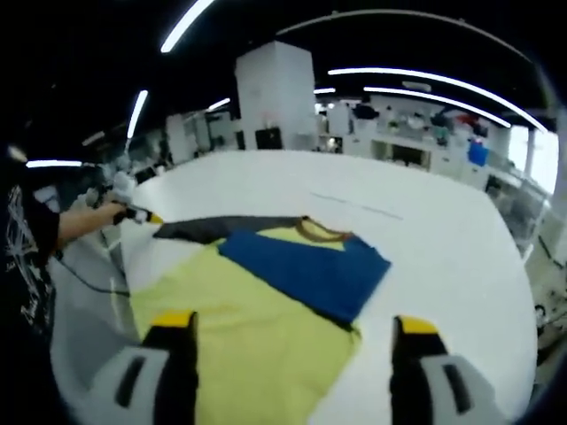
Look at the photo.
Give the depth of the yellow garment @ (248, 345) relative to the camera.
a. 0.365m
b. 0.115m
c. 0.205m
c.
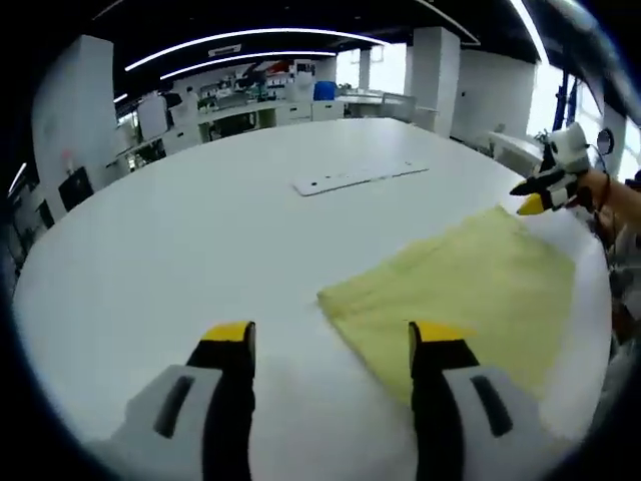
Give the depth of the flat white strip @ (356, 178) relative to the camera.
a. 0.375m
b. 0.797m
a.
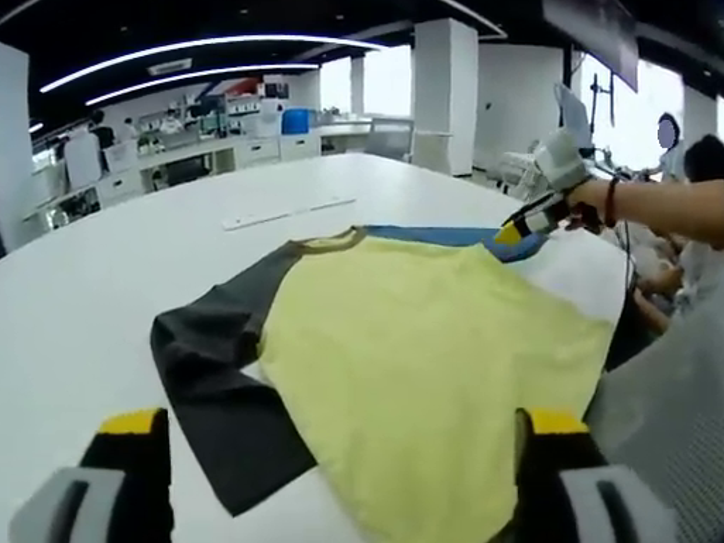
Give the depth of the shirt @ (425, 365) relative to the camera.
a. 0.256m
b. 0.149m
a.
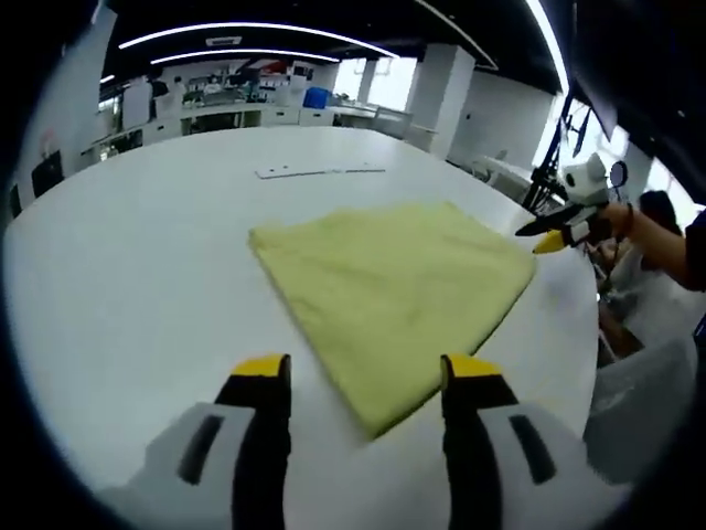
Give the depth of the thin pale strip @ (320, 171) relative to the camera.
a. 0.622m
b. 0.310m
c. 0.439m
c.
